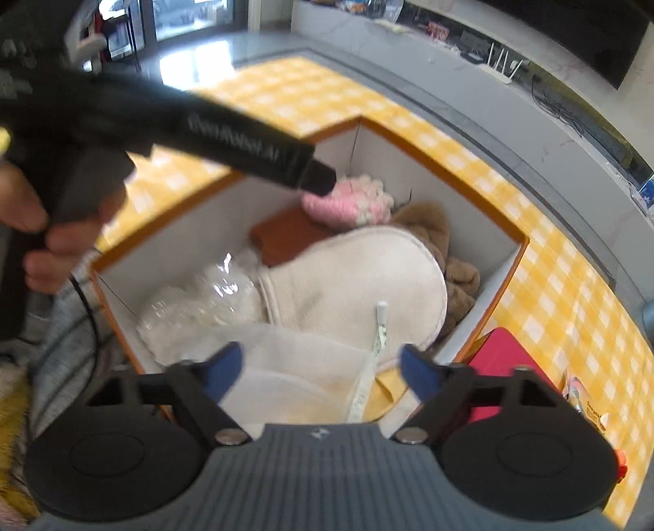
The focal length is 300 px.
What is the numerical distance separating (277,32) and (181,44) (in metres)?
0.819

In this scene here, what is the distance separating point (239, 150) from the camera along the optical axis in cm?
9.2

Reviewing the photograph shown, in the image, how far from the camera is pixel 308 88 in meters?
0.533

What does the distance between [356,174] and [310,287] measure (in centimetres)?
17.5

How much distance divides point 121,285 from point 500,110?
1761 mm

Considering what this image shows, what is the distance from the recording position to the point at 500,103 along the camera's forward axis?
1.225 metres

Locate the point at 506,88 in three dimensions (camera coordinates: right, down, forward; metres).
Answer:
(0.944, -0.968, 1.147)

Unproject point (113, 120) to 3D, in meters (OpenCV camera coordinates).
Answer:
(-0.069, -0.051, 0.073)

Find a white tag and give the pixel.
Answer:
(366, 374)

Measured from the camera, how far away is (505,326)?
0.310m

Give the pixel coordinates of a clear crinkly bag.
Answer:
(201, 297)

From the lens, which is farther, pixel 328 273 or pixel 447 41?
pixel 447 41

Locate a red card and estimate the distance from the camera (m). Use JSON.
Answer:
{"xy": [502, 360], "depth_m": 0.164}

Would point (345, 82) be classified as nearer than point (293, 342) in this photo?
No

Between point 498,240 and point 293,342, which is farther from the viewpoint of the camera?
point 498,240

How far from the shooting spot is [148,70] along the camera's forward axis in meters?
1.484

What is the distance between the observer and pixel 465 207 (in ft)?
0.877

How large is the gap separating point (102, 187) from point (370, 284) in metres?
0.201

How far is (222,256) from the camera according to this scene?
283 millimetres

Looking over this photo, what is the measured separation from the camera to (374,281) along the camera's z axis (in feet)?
0.813
